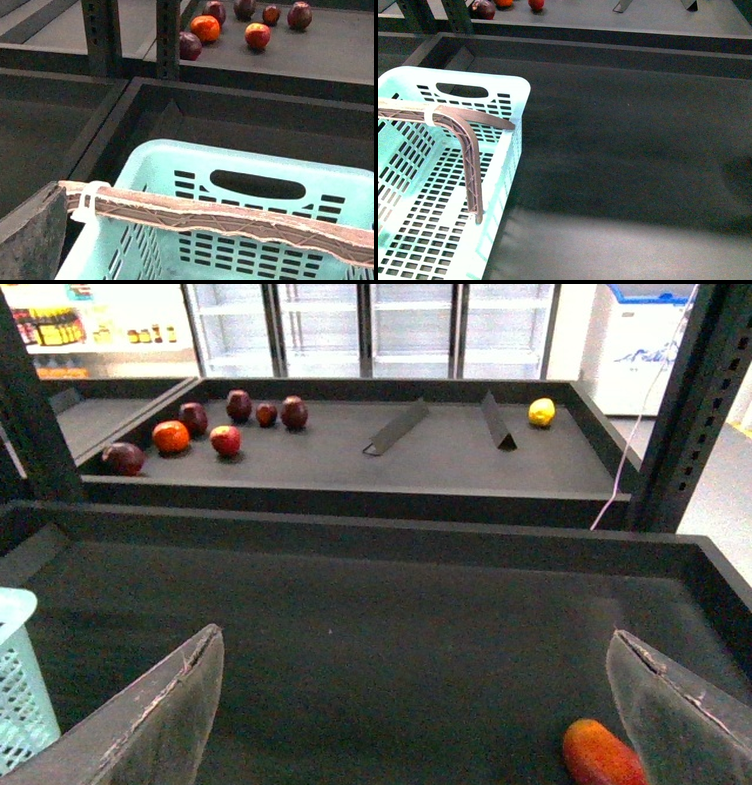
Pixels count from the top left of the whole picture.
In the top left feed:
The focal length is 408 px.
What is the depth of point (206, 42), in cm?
123.7
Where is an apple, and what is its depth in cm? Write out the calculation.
Pixel: (256, 35)
Opposite edges: (257, 22), (257, 52)
Span in the image = 52 - 22 = 30 px
Real span ≈ 8.5 cm
Distance = focal length · real span / span in the image = 408 · 8.5 / 30 = 115.6 cm
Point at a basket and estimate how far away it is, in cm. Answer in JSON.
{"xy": [261, 267], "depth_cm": 51.8}
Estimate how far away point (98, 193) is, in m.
0.25
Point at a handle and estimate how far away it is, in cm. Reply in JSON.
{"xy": [244, 218], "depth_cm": 23.4}
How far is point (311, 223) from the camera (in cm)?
23.1
